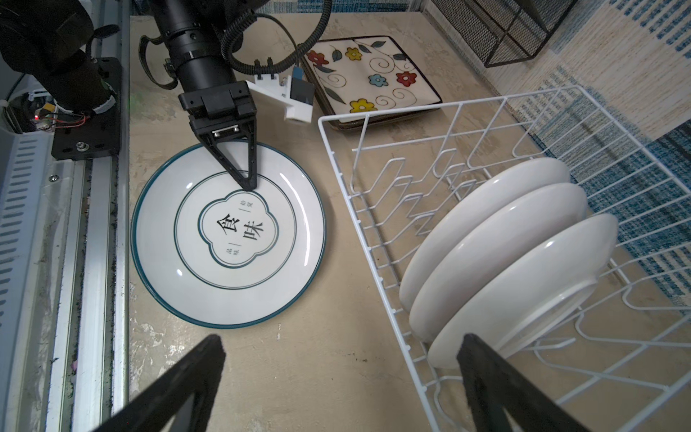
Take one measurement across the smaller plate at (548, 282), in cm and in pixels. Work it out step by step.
Physical span ≈ 17.6 cm
Edges: (442, 367), (617, 228)
Span in the image = √((617 - 442)² + (367 - 228)²) = 223 px
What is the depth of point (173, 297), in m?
0.256
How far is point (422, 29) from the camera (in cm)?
64.7
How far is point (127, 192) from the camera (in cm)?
32.0
